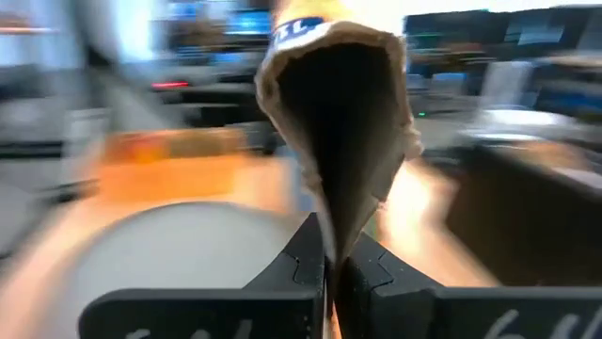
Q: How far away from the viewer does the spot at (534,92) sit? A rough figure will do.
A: 374 centimetres
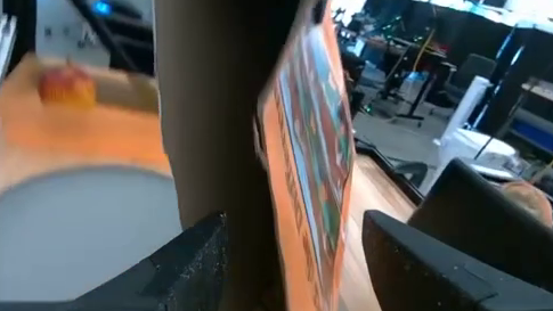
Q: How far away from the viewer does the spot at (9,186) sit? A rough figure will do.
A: 38 centimetres
